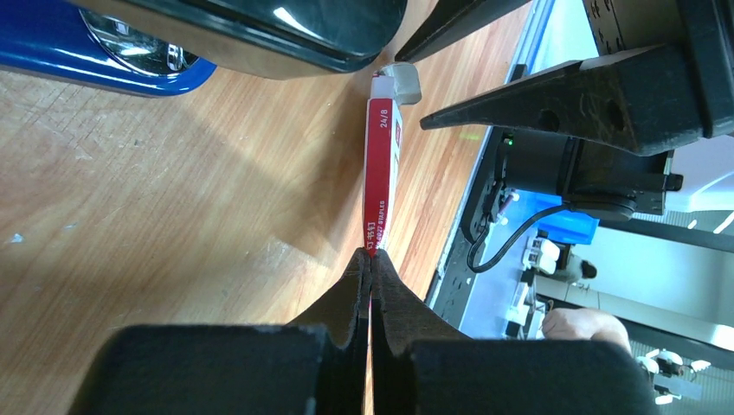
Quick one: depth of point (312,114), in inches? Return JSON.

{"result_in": 5.7}

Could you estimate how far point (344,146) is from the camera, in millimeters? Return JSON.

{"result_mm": 168}

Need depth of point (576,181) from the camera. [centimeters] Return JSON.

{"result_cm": 32.8}

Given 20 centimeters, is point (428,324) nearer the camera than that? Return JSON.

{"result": true}

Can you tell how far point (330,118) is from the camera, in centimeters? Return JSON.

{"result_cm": 15.5}

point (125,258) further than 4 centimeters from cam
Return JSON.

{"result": true}

